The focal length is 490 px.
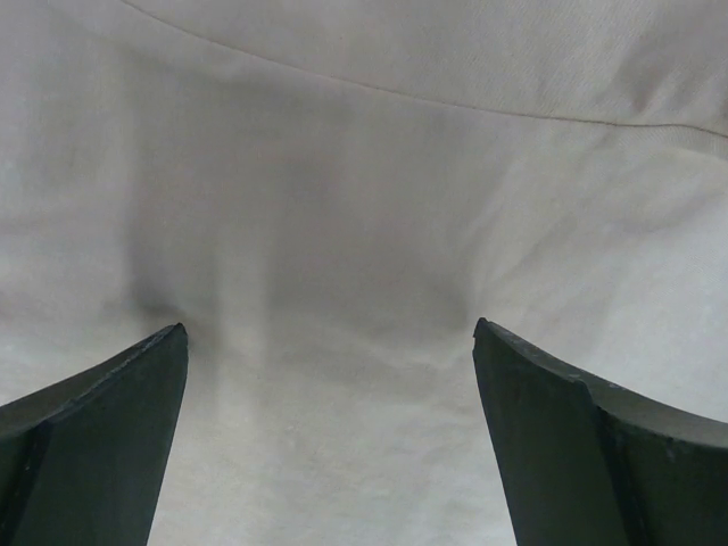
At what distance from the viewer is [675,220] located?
0.512ft

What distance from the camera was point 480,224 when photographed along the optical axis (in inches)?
5.81

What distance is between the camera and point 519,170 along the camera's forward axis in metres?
0.143

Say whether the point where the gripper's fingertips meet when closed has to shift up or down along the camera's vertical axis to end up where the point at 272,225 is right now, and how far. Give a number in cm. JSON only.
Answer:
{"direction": "up", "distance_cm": 3.2}

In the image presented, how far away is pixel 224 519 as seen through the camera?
173 mm

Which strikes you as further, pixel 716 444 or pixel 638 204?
pixel 638 204

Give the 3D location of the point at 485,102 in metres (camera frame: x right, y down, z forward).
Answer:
(0.033, -0.046, 0.135)

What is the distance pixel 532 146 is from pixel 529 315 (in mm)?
53

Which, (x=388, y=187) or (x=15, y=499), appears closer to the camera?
(x=15, y=499)

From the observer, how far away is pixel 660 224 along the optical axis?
0.511ft

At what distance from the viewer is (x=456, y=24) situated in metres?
0.127

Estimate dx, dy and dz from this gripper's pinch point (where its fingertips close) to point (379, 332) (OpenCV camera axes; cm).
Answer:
(1.5, 0.0, 0.6)

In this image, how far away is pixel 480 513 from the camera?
0.188 metres

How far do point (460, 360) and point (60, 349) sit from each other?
124 millimetres

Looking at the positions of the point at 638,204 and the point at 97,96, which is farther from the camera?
the point at 638,204

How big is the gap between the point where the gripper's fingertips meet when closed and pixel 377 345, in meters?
0.017

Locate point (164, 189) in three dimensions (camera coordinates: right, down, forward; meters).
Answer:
(-0.054, -0.023, 0.131)

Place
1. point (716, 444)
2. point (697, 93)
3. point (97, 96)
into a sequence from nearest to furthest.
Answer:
point (716, 444), point (97, 96), point (697, 93)

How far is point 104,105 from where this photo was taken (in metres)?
0.122

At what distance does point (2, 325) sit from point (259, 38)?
0.110 meters

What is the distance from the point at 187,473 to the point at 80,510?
0.086 m

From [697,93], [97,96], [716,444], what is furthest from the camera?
[697,93]

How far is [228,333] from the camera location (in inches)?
5.84

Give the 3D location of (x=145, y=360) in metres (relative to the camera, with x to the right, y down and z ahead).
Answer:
(-0.051, 0.020, 0.112)

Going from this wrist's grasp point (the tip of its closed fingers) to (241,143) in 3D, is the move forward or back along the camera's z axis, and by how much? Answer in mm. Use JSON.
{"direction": "back", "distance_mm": 19}

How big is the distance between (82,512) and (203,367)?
69 millimetres

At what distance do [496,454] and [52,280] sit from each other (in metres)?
0.132
